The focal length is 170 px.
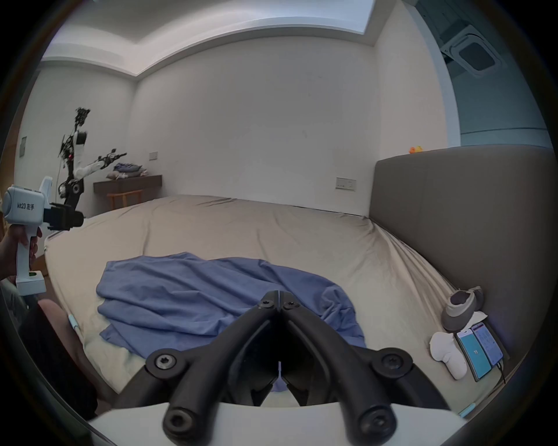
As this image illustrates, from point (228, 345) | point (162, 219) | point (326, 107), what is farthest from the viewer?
point (326, 107)

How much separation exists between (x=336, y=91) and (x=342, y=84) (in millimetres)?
110

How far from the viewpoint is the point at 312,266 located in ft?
1.640

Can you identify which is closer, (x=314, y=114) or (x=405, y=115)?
(x=405, y=115)

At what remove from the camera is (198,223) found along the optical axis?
0.785 meters

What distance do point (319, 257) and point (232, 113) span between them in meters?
1.486

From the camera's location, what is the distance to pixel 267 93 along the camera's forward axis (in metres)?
1.200

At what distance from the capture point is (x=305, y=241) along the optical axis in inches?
27.15

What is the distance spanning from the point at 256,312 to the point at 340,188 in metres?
1.413

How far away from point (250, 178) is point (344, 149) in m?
0.865

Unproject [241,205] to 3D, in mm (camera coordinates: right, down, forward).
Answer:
(-301, -142, 1282)

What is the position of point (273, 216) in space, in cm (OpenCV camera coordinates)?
(-3.6, -4.2, 103.3)

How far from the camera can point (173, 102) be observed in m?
1.317

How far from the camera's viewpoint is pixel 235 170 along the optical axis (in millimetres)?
1446

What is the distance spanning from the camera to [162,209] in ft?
3.247

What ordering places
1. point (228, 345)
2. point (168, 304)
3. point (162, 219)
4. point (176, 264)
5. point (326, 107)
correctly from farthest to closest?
1. point (326, 107)
2. point (162, 219)
3. point (176, 264)
4. point (168, 304)
5. point (228, 345)

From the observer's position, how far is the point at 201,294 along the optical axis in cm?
32.5

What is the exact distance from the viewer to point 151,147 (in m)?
1.515

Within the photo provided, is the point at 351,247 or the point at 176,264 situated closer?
the point at 176,264

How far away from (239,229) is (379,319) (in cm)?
65.4

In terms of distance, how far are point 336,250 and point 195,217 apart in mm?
776

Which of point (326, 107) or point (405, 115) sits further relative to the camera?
point (326, 107)

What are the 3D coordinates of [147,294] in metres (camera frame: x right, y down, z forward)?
(-0.306, 0.166, 0.279)
